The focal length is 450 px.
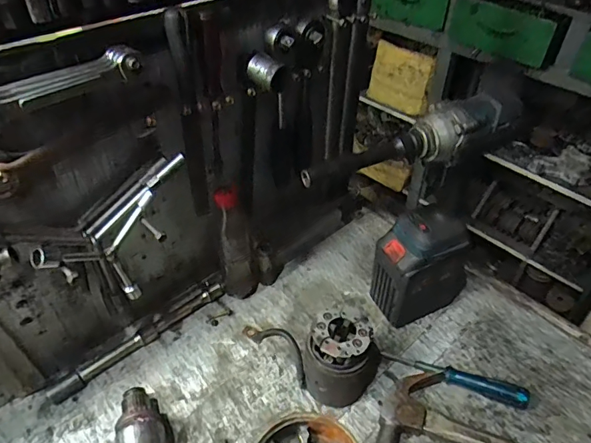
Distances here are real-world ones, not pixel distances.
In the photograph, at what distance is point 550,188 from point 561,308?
0.433m

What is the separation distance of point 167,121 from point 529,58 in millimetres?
1136

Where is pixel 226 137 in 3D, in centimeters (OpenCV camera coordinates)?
(-8.9, -10.9, 59.1)

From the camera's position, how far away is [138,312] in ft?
2.225

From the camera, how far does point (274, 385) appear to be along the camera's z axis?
0.600 meters

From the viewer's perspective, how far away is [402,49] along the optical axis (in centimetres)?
148.1

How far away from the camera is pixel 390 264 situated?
59.9 cm

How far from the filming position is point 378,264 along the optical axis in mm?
629

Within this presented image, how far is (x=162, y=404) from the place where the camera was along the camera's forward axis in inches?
22.94

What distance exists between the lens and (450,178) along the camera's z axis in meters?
1.572

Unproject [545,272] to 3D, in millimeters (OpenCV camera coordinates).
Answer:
(835, 169, 1469)

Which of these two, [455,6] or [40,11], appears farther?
[455,6]

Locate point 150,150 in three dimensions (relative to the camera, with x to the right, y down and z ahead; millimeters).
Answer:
(-165, -82, 526)

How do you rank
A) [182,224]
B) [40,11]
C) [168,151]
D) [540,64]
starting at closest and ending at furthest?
[40,11] < [168,151] < [182,224] < [540,64]

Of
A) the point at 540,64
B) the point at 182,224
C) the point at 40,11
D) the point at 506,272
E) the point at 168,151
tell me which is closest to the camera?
the point at 40,11

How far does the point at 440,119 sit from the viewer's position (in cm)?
45.9

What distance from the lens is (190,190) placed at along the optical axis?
0.598m

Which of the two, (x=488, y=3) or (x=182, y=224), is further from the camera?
(x=488, y=3)

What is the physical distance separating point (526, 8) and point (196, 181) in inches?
41.91

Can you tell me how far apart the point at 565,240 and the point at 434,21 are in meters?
0.805

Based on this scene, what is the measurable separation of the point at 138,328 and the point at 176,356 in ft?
0.260

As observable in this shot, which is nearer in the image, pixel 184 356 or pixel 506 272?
pixel 184 356

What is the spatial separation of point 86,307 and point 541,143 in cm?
129.3
